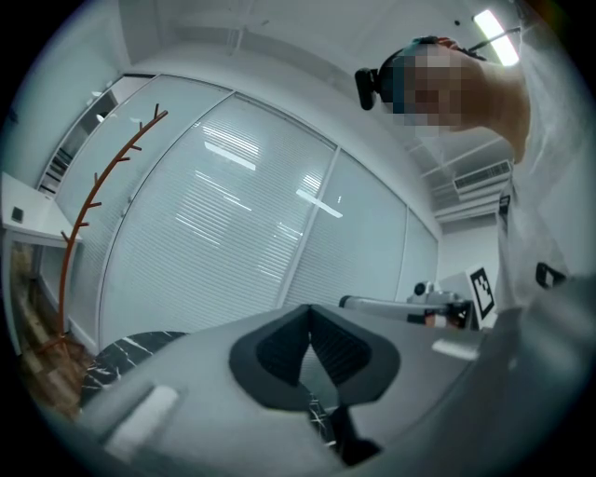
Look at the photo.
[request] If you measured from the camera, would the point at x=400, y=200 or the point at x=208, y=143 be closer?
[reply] The point at x=208, y=143
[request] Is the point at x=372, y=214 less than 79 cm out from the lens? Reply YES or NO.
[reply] NO
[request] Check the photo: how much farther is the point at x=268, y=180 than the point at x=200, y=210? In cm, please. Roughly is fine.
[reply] 18 cm
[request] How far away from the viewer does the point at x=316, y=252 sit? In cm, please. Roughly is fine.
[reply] 91 cm
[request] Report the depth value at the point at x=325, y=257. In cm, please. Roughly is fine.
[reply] 93 cm
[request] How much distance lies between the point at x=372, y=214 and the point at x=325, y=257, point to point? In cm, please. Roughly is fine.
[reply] 63 cm
